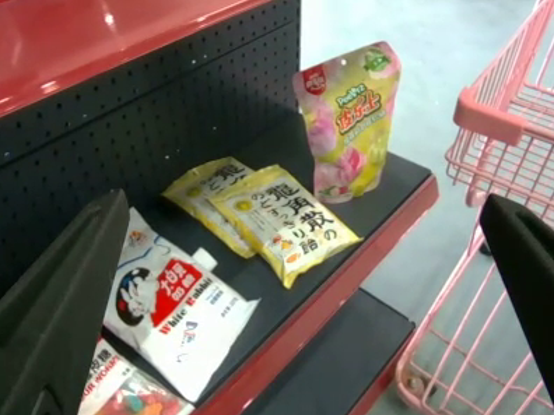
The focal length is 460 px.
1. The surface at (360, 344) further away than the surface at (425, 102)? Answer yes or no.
no
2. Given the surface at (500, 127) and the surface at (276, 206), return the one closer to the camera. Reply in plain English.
Of the two, the surface at (500, 127) and the surface at (276, 206), the one nearest the camera is the surface at (500, 127).
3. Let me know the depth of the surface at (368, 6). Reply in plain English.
Judging by eye, the surface at (368, 6) is 2378 millimetres from the camera.
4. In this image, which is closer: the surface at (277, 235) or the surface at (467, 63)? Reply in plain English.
Of the surface at (277, 235) and the surface at (467, 63), the shallower in depth is the surface at (277, 235).
